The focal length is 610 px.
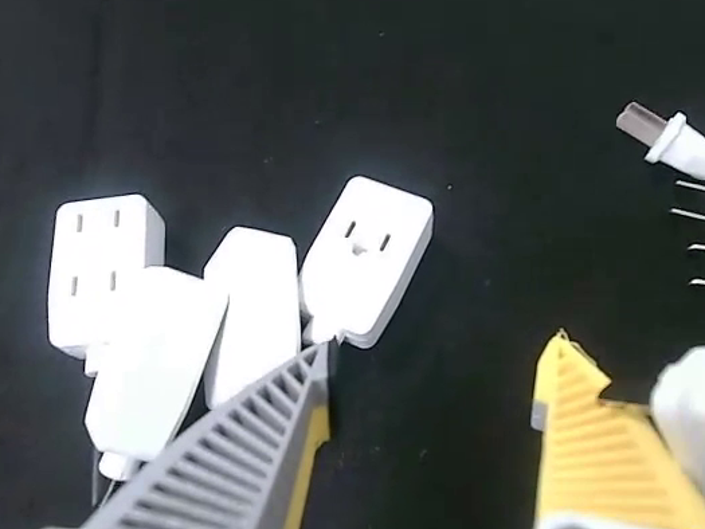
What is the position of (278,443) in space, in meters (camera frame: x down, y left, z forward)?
(0.028, 0.012, 0.098)

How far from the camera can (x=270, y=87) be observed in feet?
0.852

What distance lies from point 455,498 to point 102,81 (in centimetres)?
22.3

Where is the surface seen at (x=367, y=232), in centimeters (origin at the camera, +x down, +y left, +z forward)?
(-1.0, -0.5, 19.3)

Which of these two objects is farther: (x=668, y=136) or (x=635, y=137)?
(x=635, y=137)

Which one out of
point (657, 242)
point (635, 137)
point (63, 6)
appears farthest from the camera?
point (63, 6)

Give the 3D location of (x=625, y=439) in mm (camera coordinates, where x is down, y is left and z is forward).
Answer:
(26, -40, 90)

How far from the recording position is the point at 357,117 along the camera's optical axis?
0.247 metres

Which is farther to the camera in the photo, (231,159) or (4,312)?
(231,159)

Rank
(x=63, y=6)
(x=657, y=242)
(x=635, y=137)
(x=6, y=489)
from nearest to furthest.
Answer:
(x=6, y=489), (x=657, y=242), (x=635, y=137), (x=63, y=6)

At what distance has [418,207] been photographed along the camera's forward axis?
19.6 centimetres

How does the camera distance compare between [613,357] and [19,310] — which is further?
[19,310]

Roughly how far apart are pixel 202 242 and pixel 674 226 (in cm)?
16.7

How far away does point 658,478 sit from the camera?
8.3 centimetres

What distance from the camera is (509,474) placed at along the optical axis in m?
0.174

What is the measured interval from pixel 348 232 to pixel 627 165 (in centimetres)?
11.2

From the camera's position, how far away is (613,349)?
19.1cm

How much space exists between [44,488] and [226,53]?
0.612 feet

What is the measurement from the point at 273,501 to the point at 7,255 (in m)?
0.181

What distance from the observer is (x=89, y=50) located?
280 mm

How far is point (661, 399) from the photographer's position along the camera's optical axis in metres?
0.087

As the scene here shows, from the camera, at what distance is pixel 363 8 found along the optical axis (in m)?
0.282

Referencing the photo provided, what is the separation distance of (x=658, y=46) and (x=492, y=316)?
0.151 meters
